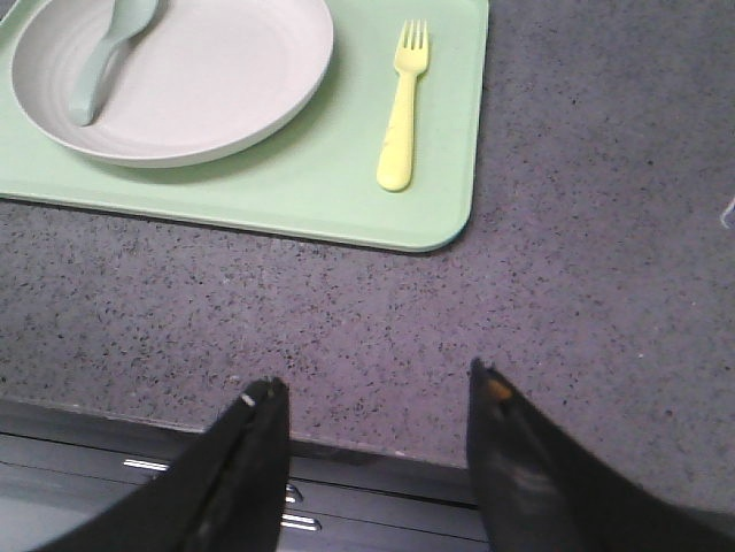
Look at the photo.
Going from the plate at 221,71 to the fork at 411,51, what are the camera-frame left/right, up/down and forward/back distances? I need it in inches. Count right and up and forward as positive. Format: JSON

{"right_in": 5.7, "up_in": 0.7, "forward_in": 0.2}

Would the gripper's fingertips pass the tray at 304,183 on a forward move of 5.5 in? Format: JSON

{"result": false}

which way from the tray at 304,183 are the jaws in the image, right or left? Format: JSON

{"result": "right"}

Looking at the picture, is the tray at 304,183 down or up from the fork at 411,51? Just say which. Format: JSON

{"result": "down"}

